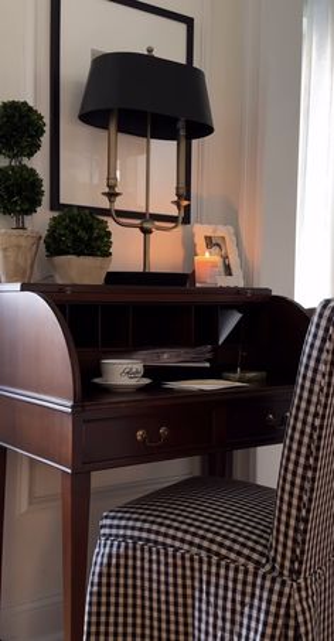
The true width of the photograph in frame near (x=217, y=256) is 0.13 m.
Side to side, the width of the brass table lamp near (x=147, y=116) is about 0.33 m.
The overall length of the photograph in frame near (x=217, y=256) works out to 0.20 m.
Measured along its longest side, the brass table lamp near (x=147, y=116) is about 0.58 m.
